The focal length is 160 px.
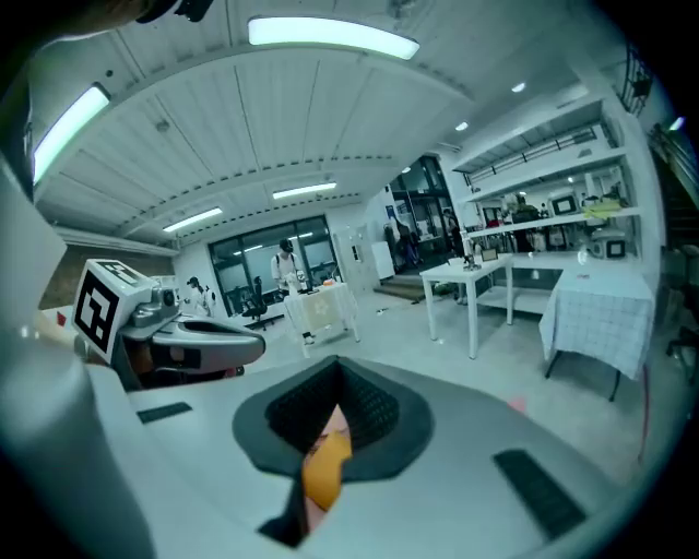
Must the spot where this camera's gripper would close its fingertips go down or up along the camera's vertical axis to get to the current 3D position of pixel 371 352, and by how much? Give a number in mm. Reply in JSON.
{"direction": "down", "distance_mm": 771}

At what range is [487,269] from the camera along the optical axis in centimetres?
104.9

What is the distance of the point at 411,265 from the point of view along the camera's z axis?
4.49m

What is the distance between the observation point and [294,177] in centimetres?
241.0

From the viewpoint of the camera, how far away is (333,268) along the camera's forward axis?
4524 millimetres

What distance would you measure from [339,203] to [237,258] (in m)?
3.00

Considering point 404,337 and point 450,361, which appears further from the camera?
point 404,337

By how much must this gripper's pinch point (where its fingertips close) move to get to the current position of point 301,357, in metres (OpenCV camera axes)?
(-0.475, 0.957, 1.843)

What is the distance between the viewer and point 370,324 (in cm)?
239.5

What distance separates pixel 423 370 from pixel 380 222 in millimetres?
4075

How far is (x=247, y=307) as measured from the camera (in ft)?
11.33

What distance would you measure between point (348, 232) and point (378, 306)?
2058 millimetres

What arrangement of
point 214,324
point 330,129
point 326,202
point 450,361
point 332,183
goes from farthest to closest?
point 326,202 → point 332,183 → point 330,129 → point 450,361 → point 214,324

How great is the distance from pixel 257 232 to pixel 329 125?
125.12 inches

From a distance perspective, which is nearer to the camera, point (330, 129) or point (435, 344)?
point (435, 344)

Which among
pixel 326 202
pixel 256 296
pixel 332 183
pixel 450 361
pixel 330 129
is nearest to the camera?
pixel 450 361

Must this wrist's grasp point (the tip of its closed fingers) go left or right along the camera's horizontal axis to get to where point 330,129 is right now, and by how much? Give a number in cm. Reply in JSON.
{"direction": "left", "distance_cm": 11.8}

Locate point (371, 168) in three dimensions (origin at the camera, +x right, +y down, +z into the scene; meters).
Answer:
(0.607, -2.085, 2.754)

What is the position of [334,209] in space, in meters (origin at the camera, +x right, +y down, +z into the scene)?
(-0.140, -1.871, 4.233)

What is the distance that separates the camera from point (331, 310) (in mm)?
1890

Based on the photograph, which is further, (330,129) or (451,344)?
(330,129)

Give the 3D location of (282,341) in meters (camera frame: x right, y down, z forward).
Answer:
(-0.954, 1.044, 2.552)

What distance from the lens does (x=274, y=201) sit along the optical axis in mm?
3295

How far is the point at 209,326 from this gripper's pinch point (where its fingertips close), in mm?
157

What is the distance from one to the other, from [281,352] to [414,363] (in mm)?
1777

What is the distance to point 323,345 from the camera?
7.033ft

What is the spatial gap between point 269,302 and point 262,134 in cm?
363.4
